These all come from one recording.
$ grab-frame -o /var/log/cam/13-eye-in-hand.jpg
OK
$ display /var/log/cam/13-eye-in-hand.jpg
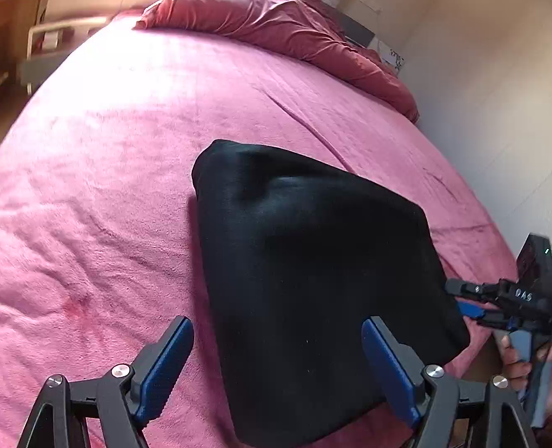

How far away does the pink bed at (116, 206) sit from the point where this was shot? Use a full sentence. The distance between the lens and the pink bed at (116, 206) is 19.8 centimetres.
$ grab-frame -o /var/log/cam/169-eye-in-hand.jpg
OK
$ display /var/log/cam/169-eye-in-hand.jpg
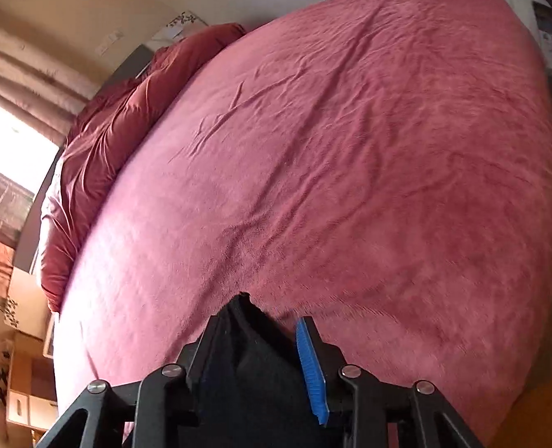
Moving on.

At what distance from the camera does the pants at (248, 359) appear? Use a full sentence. The pants at (248, 359) have a depth from the camera of 15.8 centimetres.
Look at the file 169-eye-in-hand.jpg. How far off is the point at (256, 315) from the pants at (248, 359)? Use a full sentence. distance from the pants at (248, 359) to the point at (256, 315) is roughly 3.6 centimetres
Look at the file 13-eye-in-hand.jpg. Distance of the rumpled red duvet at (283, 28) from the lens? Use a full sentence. The estimated depth of the rumpled red duvet at (283, 28) from the camera is 84.1 centimetres.
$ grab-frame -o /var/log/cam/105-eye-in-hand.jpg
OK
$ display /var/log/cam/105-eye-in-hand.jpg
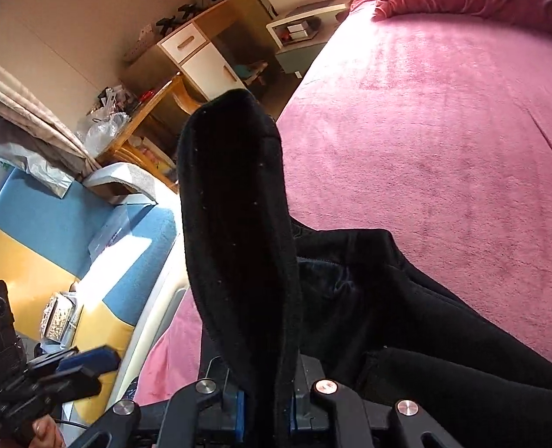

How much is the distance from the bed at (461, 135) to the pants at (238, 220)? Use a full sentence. The distance of the bed at (461, 135) from the pants at (238, 220) is about 33.6 centimetres.
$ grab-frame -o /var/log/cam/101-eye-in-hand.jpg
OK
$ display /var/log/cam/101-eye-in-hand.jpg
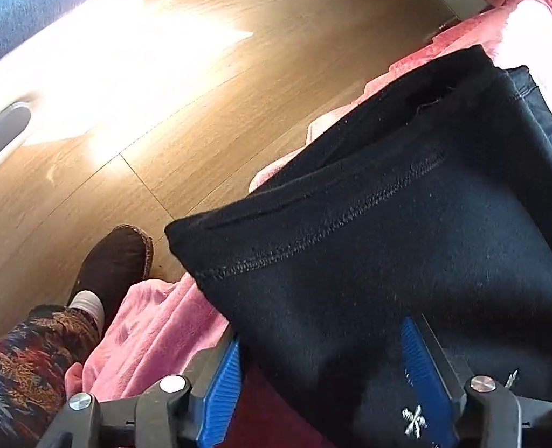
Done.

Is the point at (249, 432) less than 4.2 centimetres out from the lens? no
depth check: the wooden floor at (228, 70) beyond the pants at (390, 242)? yes
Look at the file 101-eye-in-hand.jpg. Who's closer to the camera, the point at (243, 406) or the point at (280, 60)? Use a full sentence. Between the point at (243, 406) and the point at (280, 60), the lens is nearest to the point at (243, 406).
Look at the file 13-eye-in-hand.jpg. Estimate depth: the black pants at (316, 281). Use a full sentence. The camera sees the black pants at (316, 281) at a depth of 17.8 centimetres.
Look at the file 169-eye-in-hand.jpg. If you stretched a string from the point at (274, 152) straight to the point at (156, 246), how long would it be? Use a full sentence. Taking depth into account, the point at (274, 152) and the point at (156, 246) are 22.3 centimetres apart.
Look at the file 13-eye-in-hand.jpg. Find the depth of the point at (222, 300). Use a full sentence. The photo places the point at (222, 300) at a depth of 15.0 centimetres.
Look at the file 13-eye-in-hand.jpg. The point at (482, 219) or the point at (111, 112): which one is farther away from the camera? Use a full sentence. Between the point at (482, 219) and the point at (111, 112), the more distant from the lens is the point at (482, 219).
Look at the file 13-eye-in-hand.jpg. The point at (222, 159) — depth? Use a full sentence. By my estimate, the point at (222, 159) is 20.3 centimetres from the camera.
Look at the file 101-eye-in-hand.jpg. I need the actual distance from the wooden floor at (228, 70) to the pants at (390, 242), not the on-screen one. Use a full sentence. The Euclidean distance from the wooden floor at (228, 70) to the pants at (390, 242) measures 65.2 centimetres.
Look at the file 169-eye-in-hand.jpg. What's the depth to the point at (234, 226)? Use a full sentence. The estimated depth of the point at (234, 226) from the camera is 26.2 centimetres.
